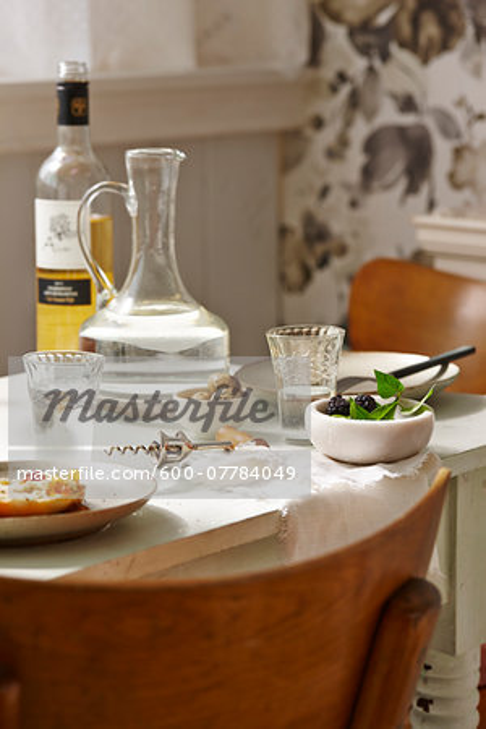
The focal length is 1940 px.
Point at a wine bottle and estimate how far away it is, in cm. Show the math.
Position in the image: (62, 217)
Endpoints: (62, 347), (75, 62)
Size in the image = √((75 - 62)² + (347 - 62)²) = 285 px
Actual size ≈ 30.7 cm
Depth = focal length × actual size / size in the image = 1940 × 30.7 / 285 = 209.0 cm
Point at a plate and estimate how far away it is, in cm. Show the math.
Position in the image: (362, 370)
Endpoints: (237, 375), (459, 371)
Size in the image = √((459 - 237)² + (375 - 371)²) = 222 px
Actual size ≈ 22.8 cm
Depth = focal length × actual size / size in the image = 1940 × 22.8 / 222 = 199.2 cm
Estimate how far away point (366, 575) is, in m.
1.372
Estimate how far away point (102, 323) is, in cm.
197.0
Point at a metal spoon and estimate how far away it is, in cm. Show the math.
Position in the image: (409, 368)
Endpoints: (337, 387), (475, 349)
Size in the image = √((475 - 337)² + (387 - 349)²) = 143 px
Actual size ≈ 14.6 cm
Depth = focal length × actual size / size in the image = 1940 × 14.6 / 143 = 198.1 cm
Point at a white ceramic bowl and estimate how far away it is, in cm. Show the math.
Position in the image: (368, 434)
Endpoints: (308, 433), (430, 438)
Size in the image = √((430 - 308)² + (438 - 433)²) = 122 px
Actual size ≈ 10.8 cm
Depth = focal length × actual size / size in the image = 1940 × 10.8 / 122 = 171.7 cm
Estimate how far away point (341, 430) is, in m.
1.732
